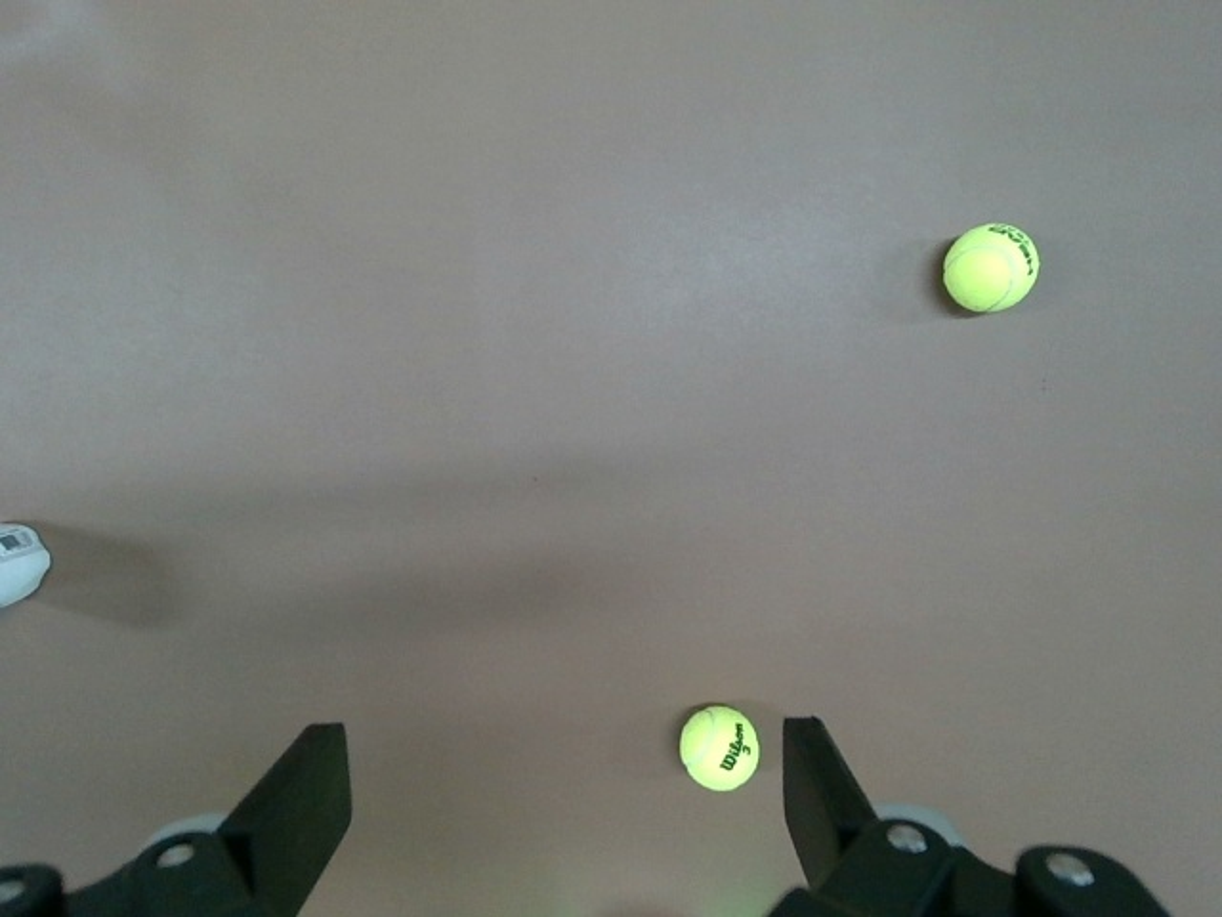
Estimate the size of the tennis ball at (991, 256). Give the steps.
Real span ~ 6.4 cm
Edges: (991, 224), (991, 310)
Apparent span = 310 - 224 = 86 px
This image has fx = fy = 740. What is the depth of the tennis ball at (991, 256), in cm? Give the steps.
Distance from the camera = focal length * real span / apparent span = 740 * 6.4 / 86 = 55.1 cm
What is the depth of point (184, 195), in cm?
62.0
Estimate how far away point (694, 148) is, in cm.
60.1
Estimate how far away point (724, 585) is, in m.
0.658
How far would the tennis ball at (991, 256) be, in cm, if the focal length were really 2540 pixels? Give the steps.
Distance from the camera = focal length * real span / apparent span = 2540 * 6.4 / 86 = 189.0 cm
